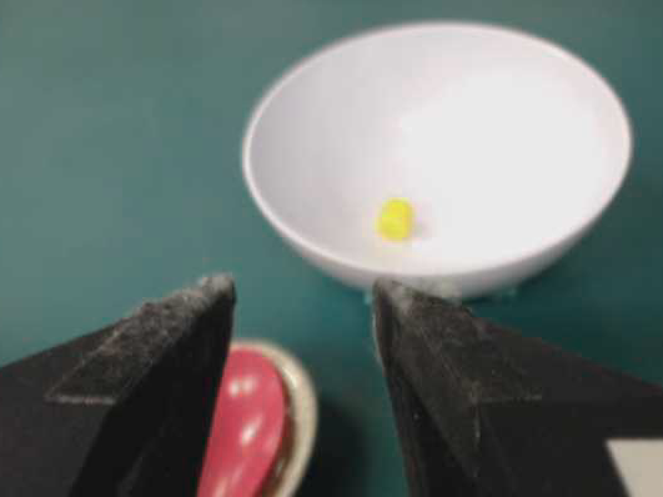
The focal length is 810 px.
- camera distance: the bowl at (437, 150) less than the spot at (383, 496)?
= No.
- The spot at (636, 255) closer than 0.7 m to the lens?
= Yes.
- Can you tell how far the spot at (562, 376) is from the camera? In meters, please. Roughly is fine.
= 0.10
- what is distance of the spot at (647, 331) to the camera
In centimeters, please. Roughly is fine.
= 34
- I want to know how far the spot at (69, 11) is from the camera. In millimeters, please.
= 568
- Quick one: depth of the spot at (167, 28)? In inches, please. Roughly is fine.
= 21
